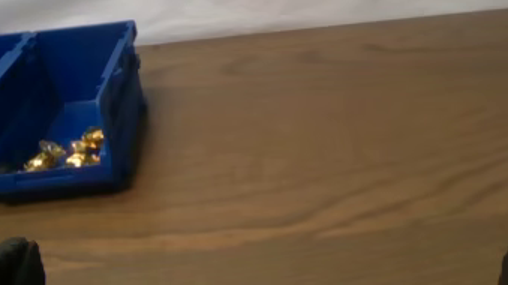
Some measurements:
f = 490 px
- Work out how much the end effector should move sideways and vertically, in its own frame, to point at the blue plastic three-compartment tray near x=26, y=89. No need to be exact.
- Left: 224 millimetres; down: 128 millimetres.
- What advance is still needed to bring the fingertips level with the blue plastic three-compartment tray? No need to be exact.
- 296 millimetres.
